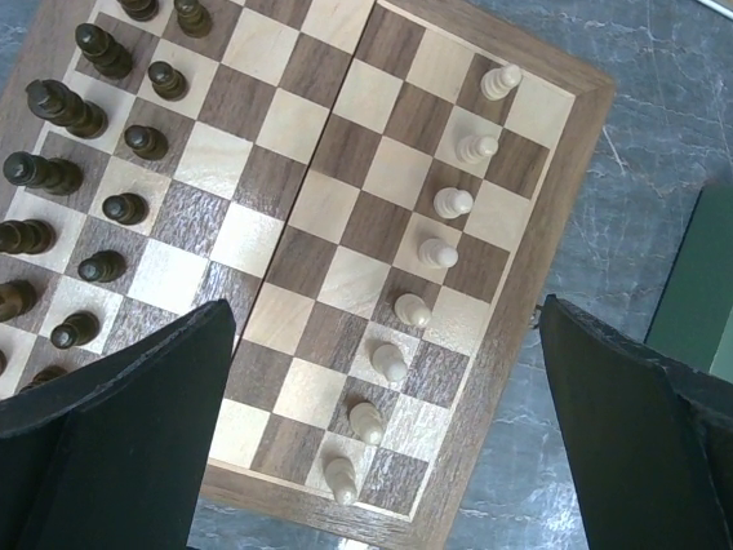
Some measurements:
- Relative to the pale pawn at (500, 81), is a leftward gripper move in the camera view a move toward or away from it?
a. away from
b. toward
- a
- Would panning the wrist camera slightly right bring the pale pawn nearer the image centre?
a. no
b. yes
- b
